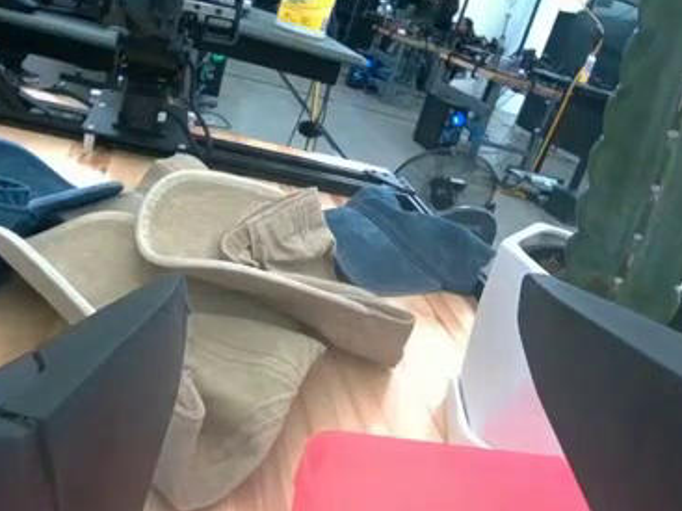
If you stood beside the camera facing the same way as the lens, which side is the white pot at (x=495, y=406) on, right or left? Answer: Right.
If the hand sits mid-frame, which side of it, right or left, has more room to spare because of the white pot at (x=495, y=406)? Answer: Left.
